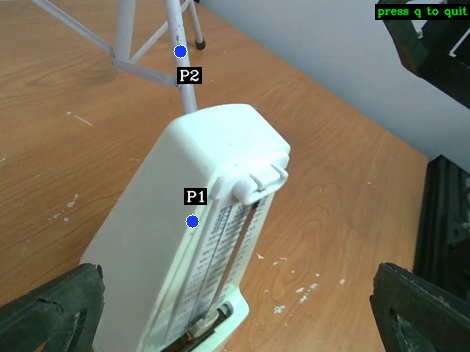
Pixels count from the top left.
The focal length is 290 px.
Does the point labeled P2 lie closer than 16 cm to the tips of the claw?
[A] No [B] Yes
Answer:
[A] No
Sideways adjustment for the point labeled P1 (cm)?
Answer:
Left by 1.4 cm
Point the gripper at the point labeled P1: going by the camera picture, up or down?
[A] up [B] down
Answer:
[A] up
